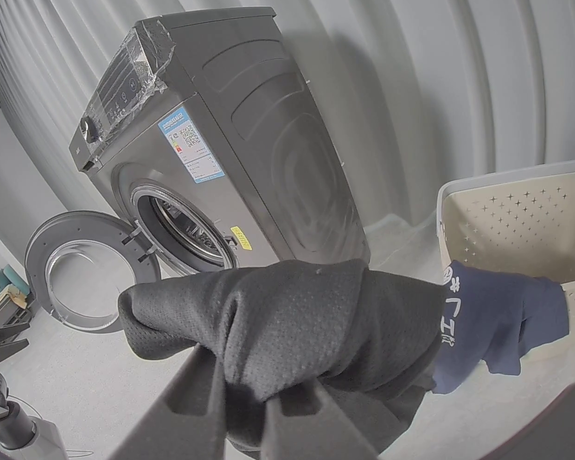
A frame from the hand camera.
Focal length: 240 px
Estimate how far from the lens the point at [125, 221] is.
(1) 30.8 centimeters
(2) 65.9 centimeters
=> 2
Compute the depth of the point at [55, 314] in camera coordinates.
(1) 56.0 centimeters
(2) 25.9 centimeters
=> 1
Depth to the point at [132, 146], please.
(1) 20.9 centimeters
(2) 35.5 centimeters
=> 2
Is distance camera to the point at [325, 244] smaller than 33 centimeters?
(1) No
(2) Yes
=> 1
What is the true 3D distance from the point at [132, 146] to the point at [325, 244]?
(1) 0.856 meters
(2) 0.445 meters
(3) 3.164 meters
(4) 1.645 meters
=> 2
